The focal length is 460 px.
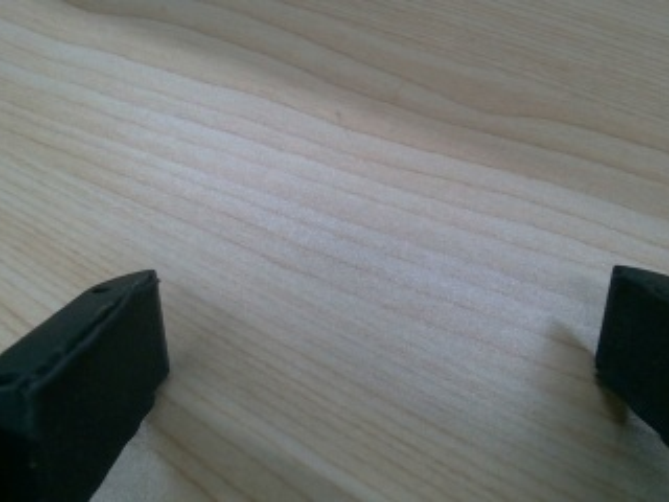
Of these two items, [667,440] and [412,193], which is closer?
[667,440]

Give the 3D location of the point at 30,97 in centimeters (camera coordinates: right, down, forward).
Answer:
(-8.9, -4.5, 13.3)

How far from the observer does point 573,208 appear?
0.115m

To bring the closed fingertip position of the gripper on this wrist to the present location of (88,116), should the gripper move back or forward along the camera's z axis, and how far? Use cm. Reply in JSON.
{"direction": "forward", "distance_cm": 1.8}

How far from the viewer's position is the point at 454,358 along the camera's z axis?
98mm

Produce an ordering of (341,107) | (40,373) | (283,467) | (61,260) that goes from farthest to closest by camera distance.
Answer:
(341,107) → (61,260) → (283,467) → (40,373)

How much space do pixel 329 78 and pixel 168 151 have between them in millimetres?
52

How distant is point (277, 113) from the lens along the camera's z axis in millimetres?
130

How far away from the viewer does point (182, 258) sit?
4.32 inches

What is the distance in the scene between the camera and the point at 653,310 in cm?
7.2

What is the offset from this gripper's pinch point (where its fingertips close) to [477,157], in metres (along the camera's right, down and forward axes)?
(0.028, -0.034, 0.010)

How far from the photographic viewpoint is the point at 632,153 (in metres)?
0.123

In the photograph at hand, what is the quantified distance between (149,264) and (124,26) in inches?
3.46

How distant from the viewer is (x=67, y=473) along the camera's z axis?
5.9 centimetres

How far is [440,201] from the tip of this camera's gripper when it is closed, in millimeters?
27

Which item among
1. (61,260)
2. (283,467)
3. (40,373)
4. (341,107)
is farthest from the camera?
(341,107)

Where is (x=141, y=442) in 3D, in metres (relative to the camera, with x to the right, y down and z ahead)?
(-0.039, 0.038, 0.091)

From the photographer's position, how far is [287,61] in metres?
0.139

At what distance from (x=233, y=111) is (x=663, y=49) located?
0.446 ft

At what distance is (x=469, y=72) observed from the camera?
13.7cm

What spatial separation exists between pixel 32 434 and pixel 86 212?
75 millimetres

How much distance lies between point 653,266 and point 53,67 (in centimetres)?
17.6

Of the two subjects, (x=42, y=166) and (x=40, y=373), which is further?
(x=42, y=166)

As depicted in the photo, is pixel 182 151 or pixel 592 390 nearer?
pixel 592 390

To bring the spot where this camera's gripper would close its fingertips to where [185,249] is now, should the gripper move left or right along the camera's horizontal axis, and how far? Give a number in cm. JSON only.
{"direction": "left", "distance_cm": 4.7}

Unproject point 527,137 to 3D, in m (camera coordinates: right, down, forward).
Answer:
(0.054, -0.032, 0.125)

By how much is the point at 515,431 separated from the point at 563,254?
4.4cm
